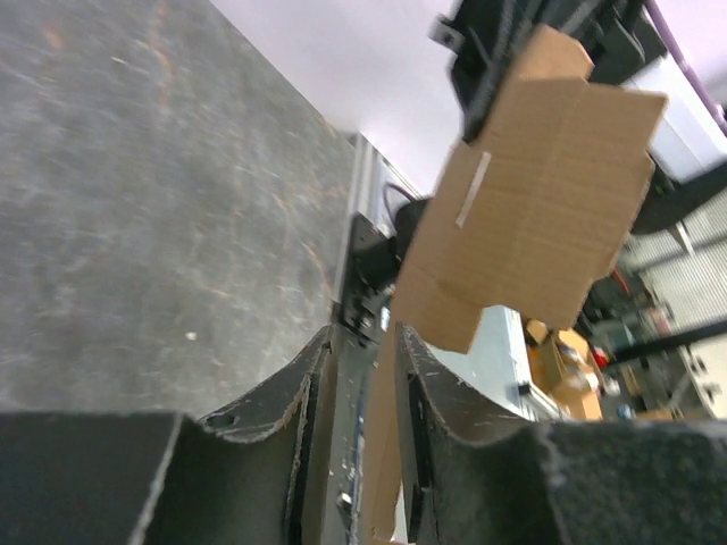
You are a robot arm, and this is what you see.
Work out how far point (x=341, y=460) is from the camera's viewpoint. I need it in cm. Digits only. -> 45.0
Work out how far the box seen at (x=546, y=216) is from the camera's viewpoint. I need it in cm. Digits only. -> 14.6
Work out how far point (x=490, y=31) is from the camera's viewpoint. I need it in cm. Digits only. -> 22.3
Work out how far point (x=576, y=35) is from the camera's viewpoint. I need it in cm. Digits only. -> 22.3
